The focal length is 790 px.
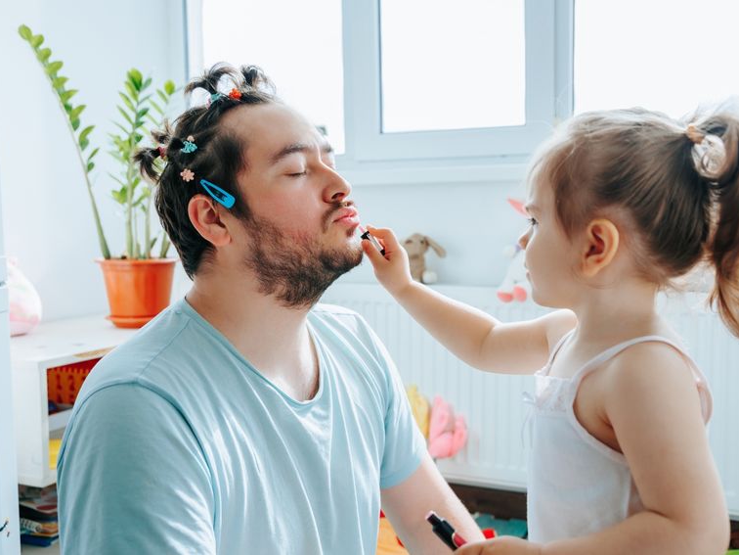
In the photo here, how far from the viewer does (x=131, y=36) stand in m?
2.64

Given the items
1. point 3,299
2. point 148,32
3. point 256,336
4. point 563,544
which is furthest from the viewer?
point 148,32

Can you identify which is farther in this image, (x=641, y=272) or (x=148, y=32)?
(x=148, y=32)

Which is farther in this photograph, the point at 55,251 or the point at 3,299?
the point at 55,251

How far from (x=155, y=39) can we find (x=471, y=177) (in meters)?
1.27

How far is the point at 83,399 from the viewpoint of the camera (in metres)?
0.85

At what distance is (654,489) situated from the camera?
780 mm

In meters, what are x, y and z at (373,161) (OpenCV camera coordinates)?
(0.01, -0.37, 2.53)

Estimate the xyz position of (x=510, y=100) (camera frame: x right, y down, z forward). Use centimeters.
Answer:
(42, -53, 234)

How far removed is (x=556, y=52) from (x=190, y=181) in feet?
4.76

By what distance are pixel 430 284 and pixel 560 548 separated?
1534 millimetres

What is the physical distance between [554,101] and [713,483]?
1645mm

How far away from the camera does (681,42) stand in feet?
6.88

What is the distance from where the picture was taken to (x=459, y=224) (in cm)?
234

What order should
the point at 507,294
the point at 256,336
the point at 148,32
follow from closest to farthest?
the point at 256,336 → the point at 507,294 → the point at 148,32

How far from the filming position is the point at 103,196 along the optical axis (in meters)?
2.51

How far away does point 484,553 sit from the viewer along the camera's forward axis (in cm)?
82

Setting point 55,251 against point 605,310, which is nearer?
point 605,310

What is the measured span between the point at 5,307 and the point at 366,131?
4.80ft

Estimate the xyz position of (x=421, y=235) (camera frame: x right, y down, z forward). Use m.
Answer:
(0.16, -0.13, 2.34)

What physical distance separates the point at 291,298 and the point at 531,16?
1.51 metres

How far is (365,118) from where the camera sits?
2.53 m

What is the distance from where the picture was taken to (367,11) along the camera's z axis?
8.11ft
